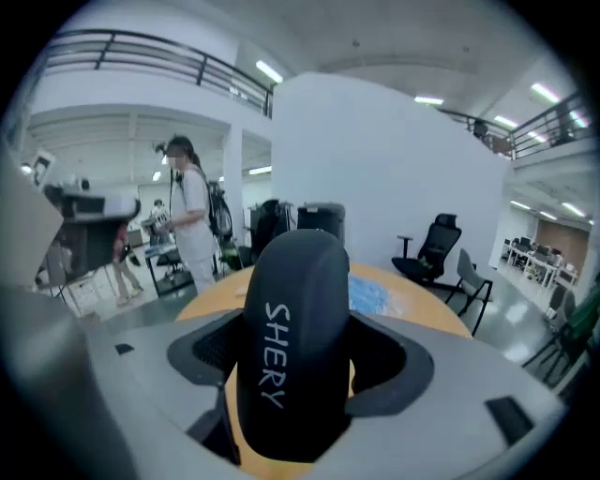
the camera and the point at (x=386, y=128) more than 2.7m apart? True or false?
false
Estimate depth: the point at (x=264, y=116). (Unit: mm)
2015mm
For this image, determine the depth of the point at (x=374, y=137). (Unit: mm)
1541mm
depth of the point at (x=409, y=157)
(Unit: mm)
1414mm
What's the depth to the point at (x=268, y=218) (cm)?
137.8cm
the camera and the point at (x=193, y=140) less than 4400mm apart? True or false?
true
